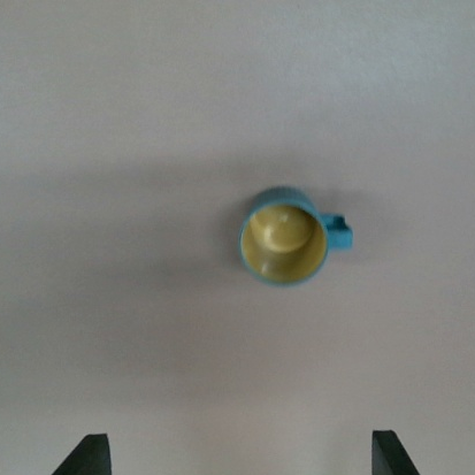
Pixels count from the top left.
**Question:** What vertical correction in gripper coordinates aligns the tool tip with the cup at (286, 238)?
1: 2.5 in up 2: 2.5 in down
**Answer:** 1

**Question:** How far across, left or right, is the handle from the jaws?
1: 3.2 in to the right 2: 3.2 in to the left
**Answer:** 1

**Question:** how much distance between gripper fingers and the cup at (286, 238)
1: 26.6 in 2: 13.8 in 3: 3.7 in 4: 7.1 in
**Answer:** 2

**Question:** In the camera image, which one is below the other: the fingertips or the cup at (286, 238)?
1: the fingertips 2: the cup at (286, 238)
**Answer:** 1

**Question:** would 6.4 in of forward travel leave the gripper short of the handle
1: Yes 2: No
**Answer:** 1

